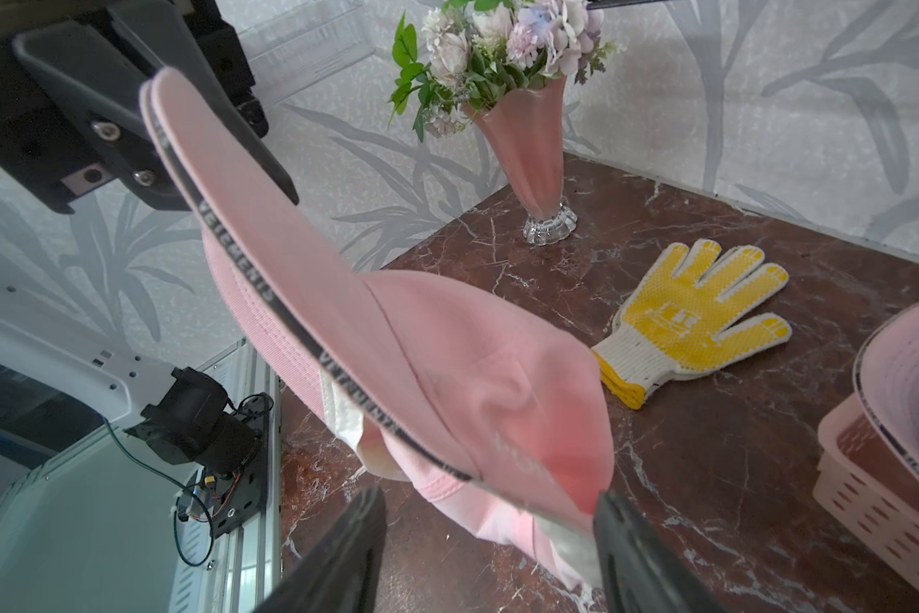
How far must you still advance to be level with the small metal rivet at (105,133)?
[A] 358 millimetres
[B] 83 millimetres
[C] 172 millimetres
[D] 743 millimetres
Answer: B
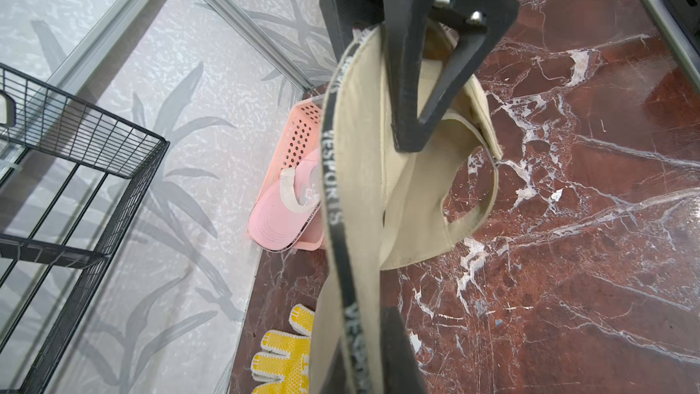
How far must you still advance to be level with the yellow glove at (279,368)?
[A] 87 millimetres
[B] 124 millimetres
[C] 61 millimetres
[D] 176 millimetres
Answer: D
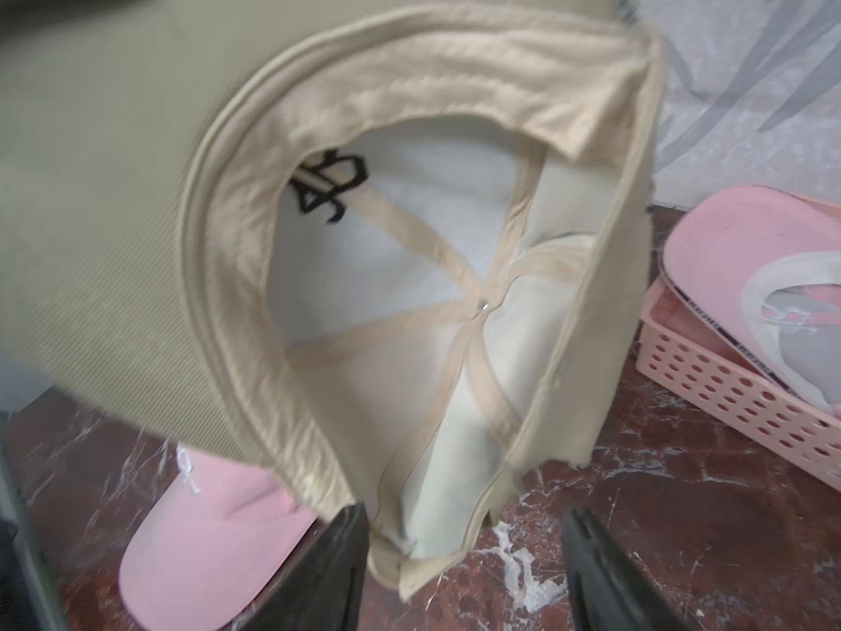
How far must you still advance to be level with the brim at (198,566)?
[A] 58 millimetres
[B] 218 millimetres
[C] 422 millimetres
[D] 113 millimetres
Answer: D
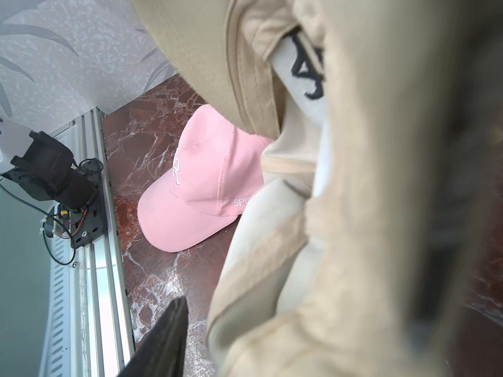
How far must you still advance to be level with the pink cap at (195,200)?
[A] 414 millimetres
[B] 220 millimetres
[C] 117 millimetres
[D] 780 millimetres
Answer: B
